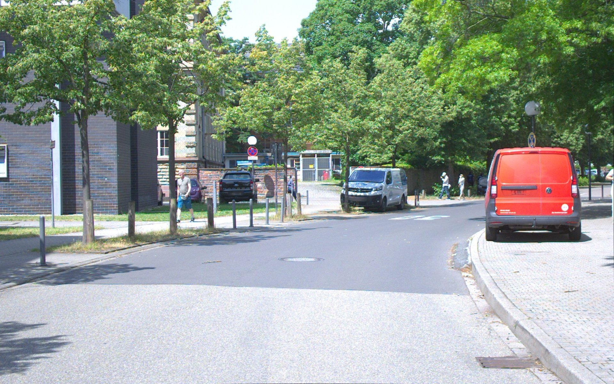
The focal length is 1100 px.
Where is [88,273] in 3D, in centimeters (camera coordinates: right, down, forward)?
(-333, 130, 1684)

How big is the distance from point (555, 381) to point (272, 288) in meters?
6.74

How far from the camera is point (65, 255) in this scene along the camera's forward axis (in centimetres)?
2003

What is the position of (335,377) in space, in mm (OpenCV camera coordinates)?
(229, 1412, 8219)

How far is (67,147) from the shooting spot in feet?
131

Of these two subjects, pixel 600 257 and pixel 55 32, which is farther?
pixel 55 32

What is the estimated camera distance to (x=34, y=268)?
1762 centimetres

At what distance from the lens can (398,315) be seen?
11598 millimetres

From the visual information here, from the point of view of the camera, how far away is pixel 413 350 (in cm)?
947

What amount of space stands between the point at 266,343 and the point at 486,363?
6.83 feet

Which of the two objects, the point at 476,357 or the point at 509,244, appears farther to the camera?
the point at 509,244

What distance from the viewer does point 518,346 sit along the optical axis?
968cm

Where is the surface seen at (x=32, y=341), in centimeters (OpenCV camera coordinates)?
(-251, 141, 1010)

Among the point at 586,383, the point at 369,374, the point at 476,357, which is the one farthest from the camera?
the point at 476,357

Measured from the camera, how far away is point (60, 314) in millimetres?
12089

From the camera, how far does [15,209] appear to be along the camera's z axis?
4064 centimetres

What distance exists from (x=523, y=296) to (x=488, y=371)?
3.78 m

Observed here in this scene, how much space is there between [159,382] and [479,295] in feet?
20.7

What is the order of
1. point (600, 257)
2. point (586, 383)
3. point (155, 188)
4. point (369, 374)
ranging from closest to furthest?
point (586, 383) < point (369, 374) < point (600, 257) < point (155, 188)

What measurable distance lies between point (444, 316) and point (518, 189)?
935 centimetres

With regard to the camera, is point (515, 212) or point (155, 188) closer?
point (515, 212)

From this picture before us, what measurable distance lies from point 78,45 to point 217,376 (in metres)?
14.3

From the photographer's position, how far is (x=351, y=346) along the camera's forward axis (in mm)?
9613
